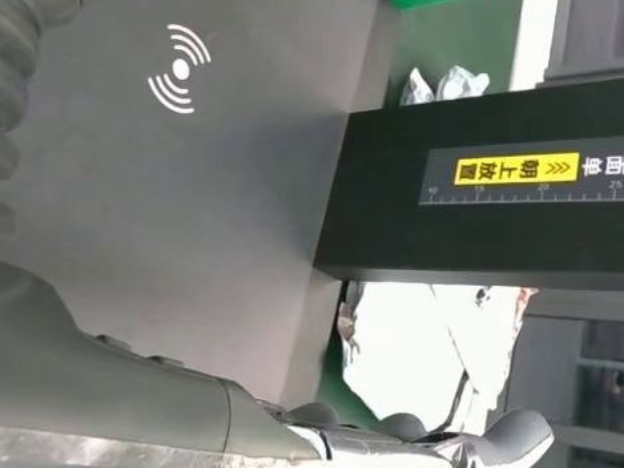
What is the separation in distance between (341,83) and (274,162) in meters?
0.117

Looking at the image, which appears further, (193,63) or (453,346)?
(453,346)

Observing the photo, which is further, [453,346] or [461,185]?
[453,346]

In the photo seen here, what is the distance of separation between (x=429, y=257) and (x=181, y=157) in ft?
0.610

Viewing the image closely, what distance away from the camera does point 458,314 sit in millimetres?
565

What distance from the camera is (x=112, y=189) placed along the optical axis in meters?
0.356

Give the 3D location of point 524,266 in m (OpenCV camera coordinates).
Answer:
(0.146, 0.022, 0.376)

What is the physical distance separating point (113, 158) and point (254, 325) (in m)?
0.154

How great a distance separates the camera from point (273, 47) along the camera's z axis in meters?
0.462

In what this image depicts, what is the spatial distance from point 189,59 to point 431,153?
19.0 cm

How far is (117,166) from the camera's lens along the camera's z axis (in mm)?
360

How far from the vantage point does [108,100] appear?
356 millimetres

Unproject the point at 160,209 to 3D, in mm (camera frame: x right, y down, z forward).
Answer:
(-93, -15, 380)

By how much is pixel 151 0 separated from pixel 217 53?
0.178ft

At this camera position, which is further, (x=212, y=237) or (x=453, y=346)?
(x=453, y=346)

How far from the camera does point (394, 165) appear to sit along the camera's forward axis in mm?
476

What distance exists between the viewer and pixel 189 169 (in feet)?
1.308

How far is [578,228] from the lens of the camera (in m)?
0.362

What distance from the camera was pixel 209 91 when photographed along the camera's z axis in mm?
412

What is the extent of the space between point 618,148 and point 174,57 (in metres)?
0.298

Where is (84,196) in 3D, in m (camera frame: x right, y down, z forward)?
(-0.124, -0.020, 0.343)
